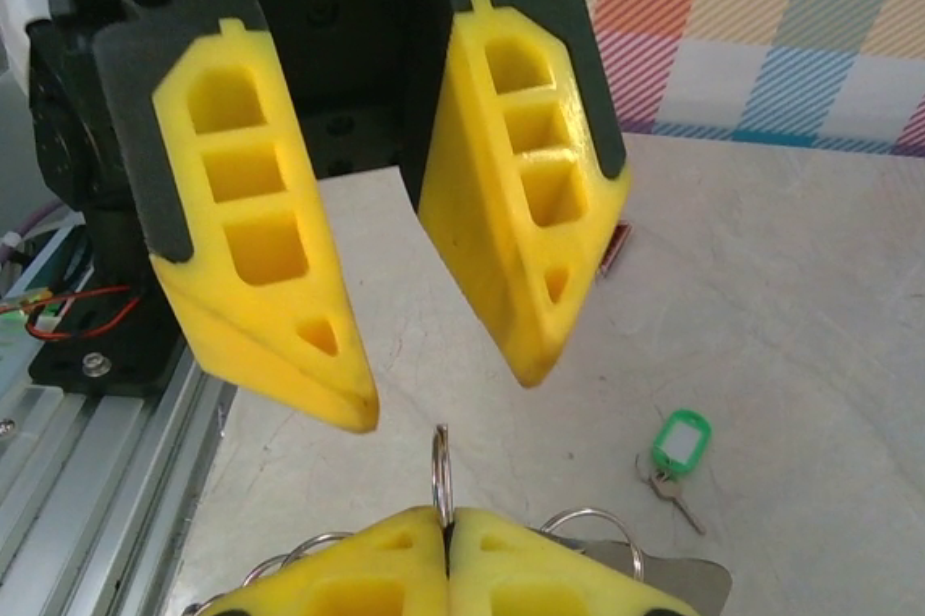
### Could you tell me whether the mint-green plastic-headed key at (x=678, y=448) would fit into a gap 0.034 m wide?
Yes.

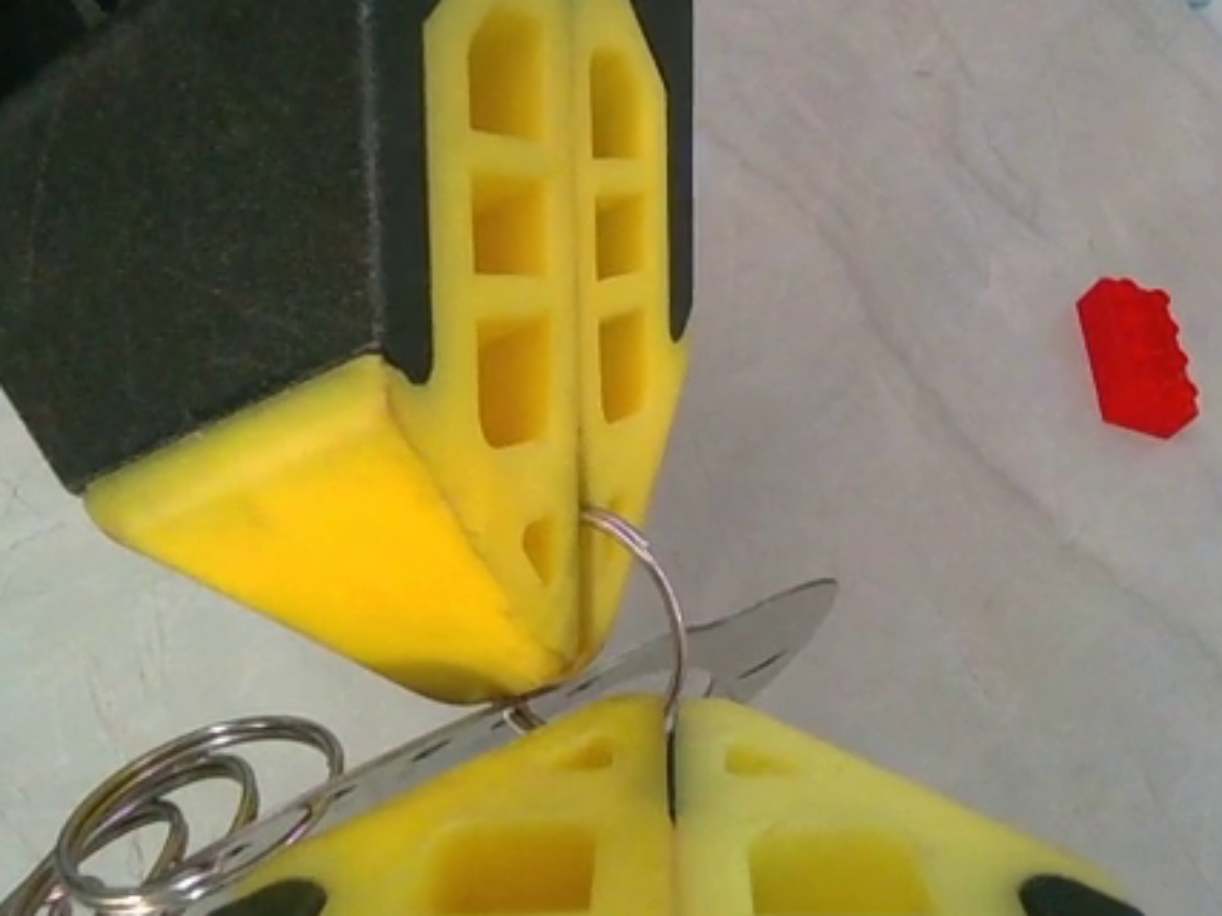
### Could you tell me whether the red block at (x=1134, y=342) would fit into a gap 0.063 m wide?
Yes.

